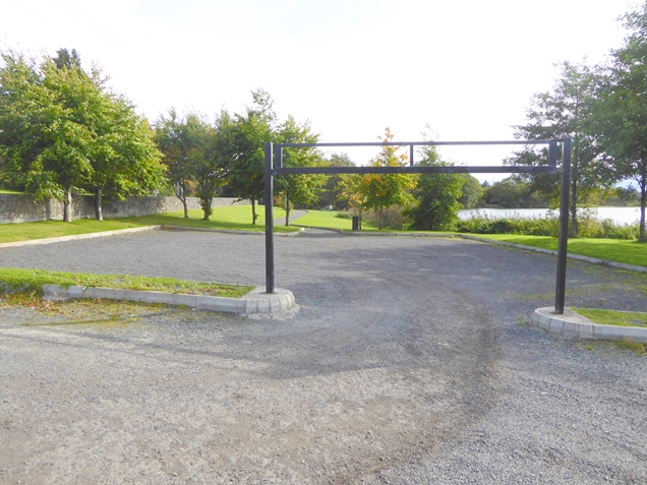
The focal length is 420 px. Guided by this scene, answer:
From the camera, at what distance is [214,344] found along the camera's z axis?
16.3 feet

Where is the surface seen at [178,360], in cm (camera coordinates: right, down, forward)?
(-155, 126, 445)

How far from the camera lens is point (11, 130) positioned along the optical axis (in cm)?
1898

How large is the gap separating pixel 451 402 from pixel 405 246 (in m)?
13.6

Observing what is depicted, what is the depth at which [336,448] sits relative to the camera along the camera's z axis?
2.88 m

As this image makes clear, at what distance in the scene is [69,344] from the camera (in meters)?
4.89

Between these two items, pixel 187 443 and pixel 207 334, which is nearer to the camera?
pixel 187 443

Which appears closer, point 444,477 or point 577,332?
point 444,477

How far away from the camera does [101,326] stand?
557 cm

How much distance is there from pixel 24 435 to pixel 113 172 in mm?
21447

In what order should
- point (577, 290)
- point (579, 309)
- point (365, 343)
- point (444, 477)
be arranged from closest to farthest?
1. point (444, 477)
2. point (365, 343)
3. point (579, 309)
4. point (577, 290)

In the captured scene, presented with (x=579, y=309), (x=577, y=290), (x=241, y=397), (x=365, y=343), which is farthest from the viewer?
(x=577, y=290)

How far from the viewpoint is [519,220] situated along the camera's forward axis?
2803 centimetres

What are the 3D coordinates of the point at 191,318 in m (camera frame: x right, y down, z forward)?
(-1.89, 1.09, 5.96)

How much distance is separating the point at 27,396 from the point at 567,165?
6732 mm

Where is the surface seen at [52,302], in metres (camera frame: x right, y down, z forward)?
(-4.38, 0.97, 6.74)

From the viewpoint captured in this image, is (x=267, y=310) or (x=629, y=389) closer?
(x=629, y=389)

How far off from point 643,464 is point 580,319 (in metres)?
3.15

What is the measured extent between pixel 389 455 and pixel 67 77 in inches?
943

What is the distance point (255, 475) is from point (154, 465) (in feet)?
2.20

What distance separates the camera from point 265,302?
6280 millimetres

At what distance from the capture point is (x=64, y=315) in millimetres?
6069

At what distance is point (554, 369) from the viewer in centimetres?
433
